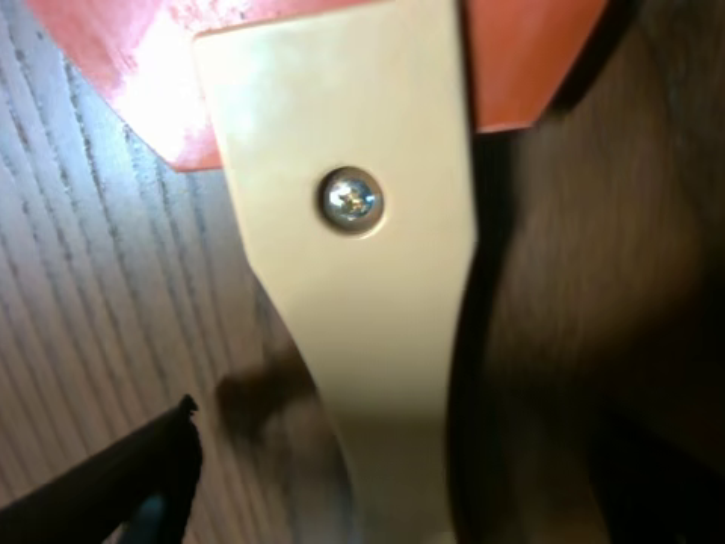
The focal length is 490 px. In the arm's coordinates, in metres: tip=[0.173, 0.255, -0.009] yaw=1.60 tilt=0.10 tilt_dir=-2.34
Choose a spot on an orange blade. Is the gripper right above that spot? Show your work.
Orange blade: pixel (139, 68)
Where the gripper would land: (390, 449)
Gap right in the picture ≈ -0.032 m
Gap up in the picture ≈ 0.069 m
Picture right, in the arm's axes = (cos(yaw), sin(yaw)) = (cos(1.60), sin(1.60)) = (-0.029, 1.000)
Picture up, in the arm's axes = (-sin(yaw), cos(yaw)) = (-1.000, -0.029)
Move = gap right * picture right + gap up * picture up = -0.032 * (-0.029, 1.000) + 0.069 * (-1.000, -0.029) = (-0.068, -0.034) m
New position = tip + move = (0.173, 0.255) + (-0.068, -0.034) = (0.105, 0.221) m
Distance to move = sqrt((-0.068)^2 + (-0.034)^2) = 0.076 m
Lined up (within 0.02 m)? 0.076 >= 0.02, so no
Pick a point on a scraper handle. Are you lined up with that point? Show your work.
Scraper handle: pixel (351, 287)
Where the gripper would land: (390, 449)
Gap right in the picture ≈ -0.005 m
Gap up in the picture ≈ 0.038 m
Picture right, in the arm's axes = (cos(yaw), sin(yaw)) = (cos(1.60), sin(1.60)) = (-0.029, 1.000)
Picture up, in the arm's axes = (-sin(yaw), cos(yaw)) = (-1.000, -0.029)
Move = gap right * picture right + gap up * picture up = -0.005 * (-0.029, 1.000) + 0.038 * (-1.000, -0.029) = (-0.038, -0.006) m
New position = tip + move = (0.173, 0.255) + (-0.038, -0.006) = (0.135, 0.249) m
Distance to move = sqrt((-0.038)^2 + (-0.006)^2) = 0.038 m
Lined up (within 0.02 m)? 0.038 >= 0.02, so no
